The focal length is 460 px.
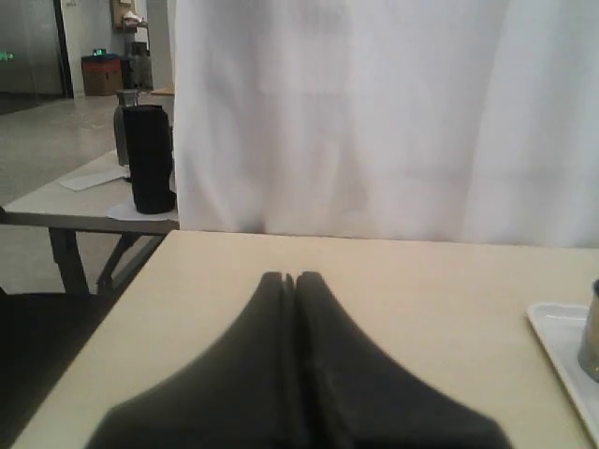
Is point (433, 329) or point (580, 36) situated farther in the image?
point (580, 36)

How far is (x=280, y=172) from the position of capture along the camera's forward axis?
649mm

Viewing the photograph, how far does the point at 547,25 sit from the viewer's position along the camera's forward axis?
555 mm

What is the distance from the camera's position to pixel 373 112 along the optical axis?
0.605 m

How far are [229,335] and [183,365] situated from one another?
384 millimetres

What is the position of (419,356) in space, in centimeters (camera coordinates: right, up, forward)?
(11.7, -14.7, 44.5)

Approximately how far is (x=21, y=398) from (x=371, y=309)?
34.4 centimetres

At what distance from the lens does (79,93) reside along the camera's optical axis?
4746 millimetres

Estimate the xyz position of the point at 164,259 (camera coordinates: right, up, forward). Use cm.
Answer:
(-18.0, -7.6, 62.4)

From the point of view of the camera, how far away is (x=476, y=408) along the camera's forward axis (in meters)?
0.387

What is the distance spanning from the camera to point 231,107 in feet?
2.021

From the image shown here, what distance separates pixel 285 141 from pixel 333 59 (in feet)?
0.407

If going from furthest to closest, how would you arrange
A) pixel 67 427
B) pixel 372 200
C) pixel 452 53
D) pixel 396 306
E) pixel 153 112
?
pixel 153 112
pixel 372 200
pixel 452 53
pixel 396 306
pixel 67 427

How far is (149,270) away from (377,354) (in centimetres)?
55.9

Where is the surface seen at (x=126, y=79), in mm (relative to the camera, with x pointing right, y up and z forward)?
(-1732, 1254, 4705)

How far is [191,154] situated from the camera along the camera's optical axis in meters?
0.641

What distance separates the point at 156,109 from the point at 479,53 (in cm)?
47.9

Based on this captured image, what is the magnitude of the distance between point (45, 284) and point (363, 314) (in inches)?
67.13

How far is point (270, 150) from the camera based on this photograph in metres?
0.635

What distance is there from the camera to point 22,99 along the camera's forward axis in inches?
172.54

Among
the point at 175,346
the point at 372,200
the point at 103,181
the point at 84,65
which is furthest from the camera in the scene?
the point at 84,65

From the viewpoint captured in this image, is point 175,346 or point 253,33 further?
point 253,33

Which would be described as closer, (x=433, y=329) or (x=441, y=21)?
(x=433, y=329)
